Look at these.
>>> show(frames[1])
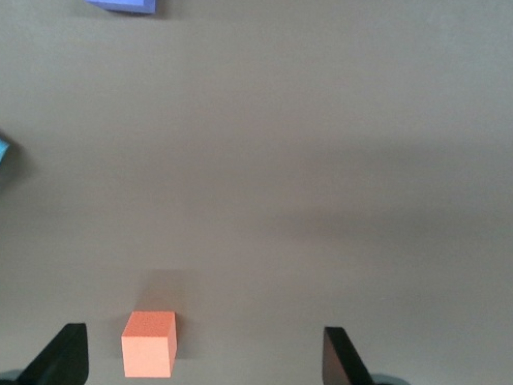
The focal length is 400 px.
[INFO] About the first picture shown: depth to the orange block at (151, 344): 50.9 cm.
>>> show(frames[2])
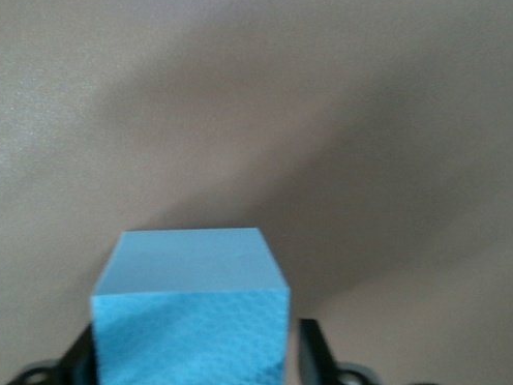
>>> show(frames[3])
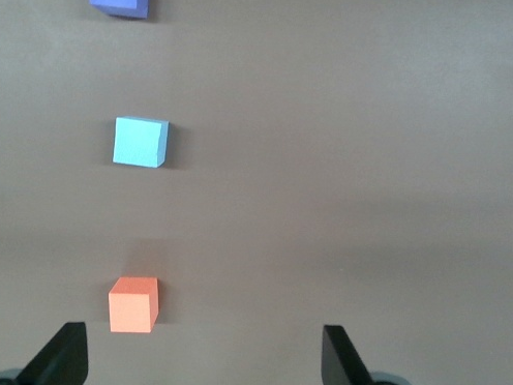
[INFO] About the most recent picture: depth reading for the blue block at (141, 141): 51.8 cm.
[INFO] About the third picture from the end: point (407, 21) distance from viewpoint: 46.4 cm.
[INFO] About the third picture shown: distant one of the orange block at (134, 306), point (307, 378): Point (307, 378).
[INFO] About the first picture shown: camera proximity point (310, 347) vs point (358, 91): Point (358, 91).
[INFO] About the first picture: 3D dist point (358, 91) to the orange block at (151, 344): 40.8 cm.
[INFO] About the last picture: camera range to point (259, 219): 61.9 cm.
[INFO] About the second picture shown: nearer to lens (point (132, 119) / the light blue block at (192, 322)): The light blue block at (192, 322).
